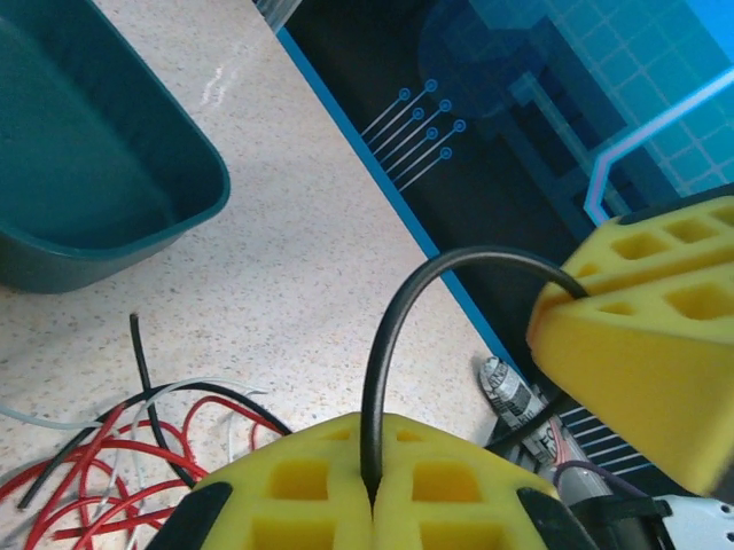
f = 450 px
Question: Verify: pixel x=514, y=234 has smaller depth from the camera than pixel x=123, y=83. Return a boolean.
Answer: false

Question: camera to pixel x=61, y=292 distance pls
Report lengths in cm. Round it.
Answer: about 26 cm

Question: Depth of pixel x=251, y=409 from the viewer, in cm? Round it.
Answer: about 31 cm

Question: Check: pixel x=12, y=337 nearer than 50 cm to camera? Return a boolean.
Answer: true

